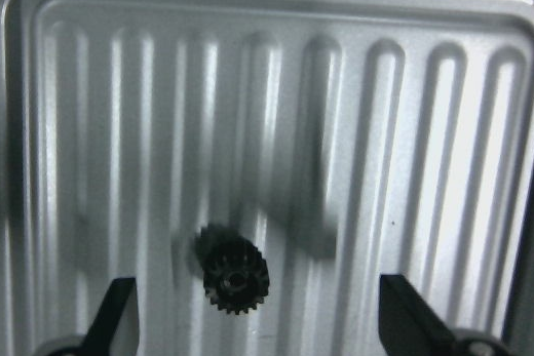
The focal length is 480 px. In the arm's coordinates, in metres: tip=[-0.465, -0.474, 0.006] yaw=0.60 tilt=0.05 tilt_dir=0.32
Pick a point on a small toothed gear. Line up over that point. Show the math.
Small toothed gear: at (235, 278)
Going straight down, the gripper lands at: (255, 293)
Offset right in the image ≈ -0.007 m
Offset up in the image ≈ 0.007 m
Image right, in the arm's axes = (cos(yaw), sin(yaw)) = (cos(0.60), sin(0.60)) = (0.825, 0.565)
Image up, in the arm's axes = (-sin(yaw), cos(yaw)) = (-0.565, 0.825)
Move = offset right × image right + offset up × image up = -0.007 × (0.825, 0.565) + 0.007 × (-0.565, 0.825) = (-0.010, 0.002) m
New position = tip + move = (-0.465, -0.474) + (-0.010, 0.002) = (-0.475, -0.472) m
Length of the move = √((-0.010)² + 0.002²) = 0.010 m
Lined up before moving (within 0.02 m)? 0.010 < 0.02, so yes
